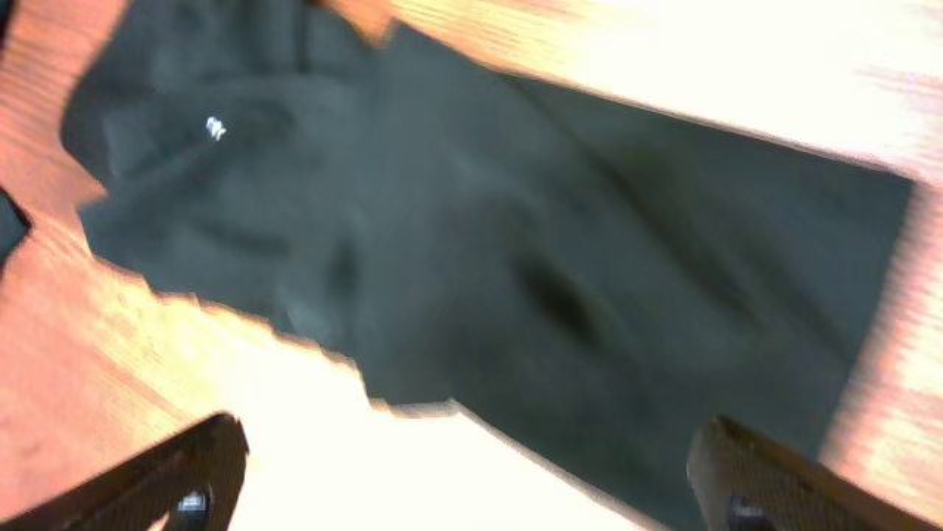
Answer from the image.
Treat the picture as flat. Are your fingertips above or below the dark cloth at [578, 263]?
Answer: In the picture, the fingertips are below the dark cloth at [578, 263].
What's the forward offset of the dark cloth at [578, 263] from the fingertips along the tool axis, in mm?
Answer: Around 115 millimeters to go.
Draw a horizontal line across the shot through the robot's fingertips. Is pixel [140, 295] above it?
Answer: Yes.
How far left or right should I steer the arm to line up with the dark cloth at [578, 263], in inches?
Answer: Should be 1.8 inches right.
